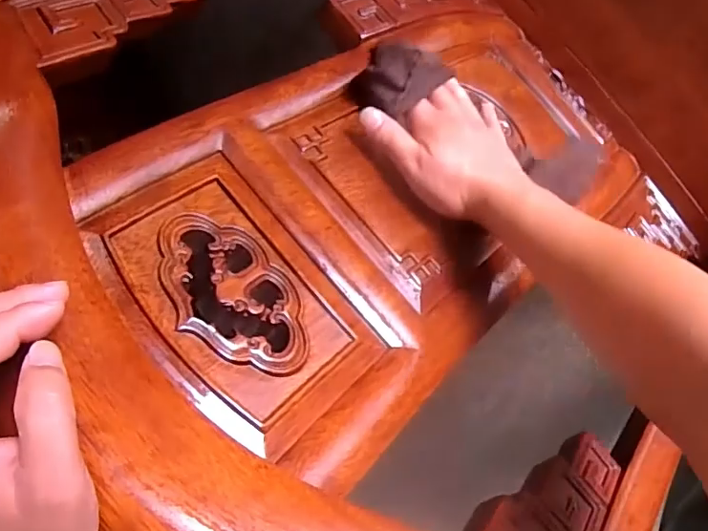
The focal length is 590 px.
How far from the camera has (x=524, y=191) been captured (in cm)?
39.8

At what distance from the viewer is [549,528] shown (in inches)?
13.34

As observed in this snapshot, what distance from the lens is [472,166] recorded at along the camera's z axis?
1.367 ft

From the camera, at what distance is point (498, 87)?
565 mm

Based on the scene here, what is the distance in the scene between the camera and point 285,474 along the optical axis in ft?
0.922

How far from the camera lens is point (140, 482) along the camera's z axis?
0.247 meters

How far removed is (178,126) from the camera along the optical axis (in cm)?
37.4

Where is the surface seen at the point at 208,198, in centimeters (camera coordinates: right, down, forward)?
(-9.3, -4.4, 36.5)

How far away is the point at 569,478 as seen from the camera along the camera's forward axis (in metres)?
0.373

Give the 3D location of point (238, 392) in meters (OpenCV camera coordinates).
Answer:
(-0.063, 0.064, 0.305)

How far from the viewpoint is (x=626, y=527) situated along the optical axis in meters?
0.372

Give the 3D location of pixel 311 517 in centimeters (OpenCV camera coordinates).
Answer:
(-2.5, 12.0, 27.0)
